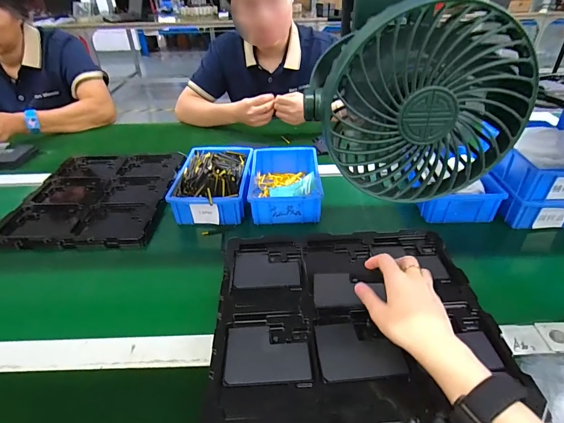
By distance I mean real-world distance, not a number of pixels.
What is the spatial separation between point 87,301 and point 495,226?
861 millimetres

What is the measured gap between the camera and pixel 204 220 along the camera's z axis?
0.637 meters

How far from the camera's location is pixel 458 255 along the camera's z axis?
670 millimetres

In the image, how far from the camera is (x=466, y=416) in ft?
0.879

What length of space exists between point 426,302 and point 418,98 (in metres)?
0.236

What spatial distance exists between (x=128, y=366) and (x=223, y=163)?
1.369 ft

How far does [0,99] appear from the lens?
108.9 cm

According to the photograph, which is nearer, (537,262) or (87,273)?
(537,262)

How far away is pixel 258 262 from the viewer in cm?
50.3

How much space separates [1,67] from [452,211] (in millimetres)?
1354

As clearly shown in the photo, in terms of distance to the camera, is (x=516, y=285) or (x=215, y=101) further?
(x=215, y=101)

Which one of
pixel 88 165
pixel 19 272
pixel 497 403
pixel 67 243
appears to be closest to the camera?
pixel 497 403

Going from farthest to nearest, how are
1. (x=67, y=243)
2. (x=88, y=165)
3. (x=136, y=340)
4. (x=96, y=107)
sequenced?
1. (x=96, y=107)
2. (x=88, y=165)
3. (x=67, y=243)
4. (x=136, y=340)

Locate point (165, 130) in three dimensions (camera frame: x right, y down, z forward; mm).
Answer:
(-341, -237, 1028)

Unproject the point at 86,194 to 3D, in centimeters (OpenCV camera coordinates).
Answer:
(-40.5, -3.5, 72.8)

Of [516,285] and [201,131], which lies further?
[201,131]

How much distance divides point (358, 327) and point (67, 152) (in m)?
0.910

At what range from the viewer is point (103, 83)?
1.099 m

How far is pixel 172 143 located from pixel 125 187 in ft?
0.981

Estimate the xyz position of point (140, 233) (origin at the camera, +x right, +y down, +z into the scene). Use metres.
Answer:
(-0.247, 0.038, 0.609)

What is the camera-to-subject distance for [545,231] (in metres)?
0.637

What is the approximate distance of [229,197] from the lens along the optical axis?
61.7cm

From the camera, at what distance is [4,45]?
1.004 m
